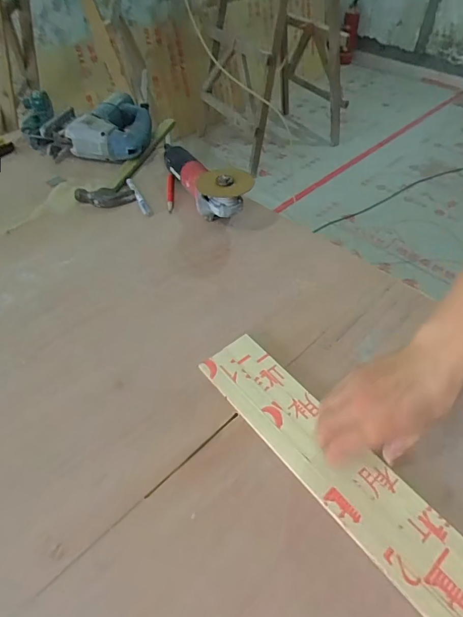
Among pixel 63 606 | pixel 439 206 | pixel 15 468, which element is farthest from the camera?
pixel 439 206

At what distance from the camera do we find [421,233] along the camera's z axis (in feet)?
5.88

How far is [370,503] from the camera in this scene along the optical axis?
395 mm

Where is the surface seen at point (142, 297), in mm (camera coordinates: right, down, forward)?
(-135, -17, 590)

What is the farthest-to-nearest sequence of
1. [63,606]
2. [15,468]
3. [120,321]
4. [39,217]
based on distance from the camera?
[39,217] → [120,321] → [15,468] → [63,606]

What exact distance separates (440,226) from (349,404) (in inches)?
71.39

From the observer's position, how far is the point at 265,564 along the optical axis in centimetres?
37.7

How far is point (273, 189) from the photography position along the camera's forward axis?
206.3 centimetres

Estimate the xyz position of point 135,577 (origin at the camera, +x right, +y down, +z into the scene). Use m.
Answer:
(-0.090, 0.254, 0.365)

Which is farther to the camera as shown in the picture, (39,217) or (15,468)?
(39,217)

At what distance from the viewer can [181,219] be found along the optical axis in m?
0.71

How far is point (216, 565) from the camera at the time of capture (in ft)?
1.23

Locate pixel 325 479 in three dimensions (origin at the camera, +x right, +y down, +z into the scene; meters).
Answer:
(0.099, 0.181, 0.410)

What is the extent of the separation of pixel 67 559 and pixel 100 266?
1.343 ft

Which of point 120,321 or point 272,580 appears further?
point 120,321

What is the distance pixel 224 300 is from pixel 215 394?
16.3 centimetres

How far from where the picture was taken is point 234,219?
69.3 cm

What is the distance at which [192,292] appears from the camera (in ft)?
1.96

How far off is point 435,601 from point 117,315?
0.48 meters

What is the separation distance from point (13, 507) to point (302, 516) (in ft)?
0.99

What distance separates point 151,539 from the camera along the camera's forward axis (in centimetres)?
38.5

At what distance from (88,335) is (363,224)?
163.3cm

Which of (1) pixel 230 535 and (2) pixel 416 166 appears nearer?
(1) pixel 230 535
